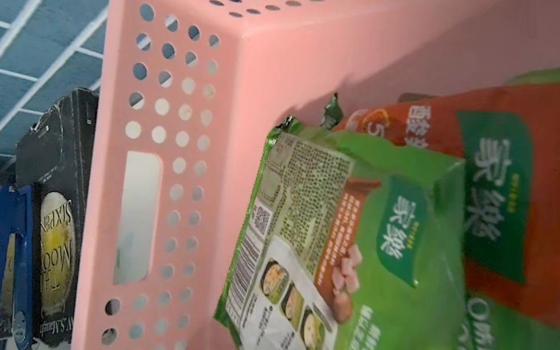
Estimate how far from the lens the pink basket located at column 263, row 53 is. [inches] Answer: 9.9 in
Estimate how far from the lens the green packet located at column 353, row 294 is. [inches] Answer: 5.5 in
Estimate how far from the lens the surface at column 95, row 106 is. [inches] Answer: 14.9 in
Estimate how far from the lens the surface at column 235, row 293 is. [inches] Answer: 8.2 in
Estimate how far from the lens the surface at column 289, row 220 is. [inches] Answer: 7.2 in
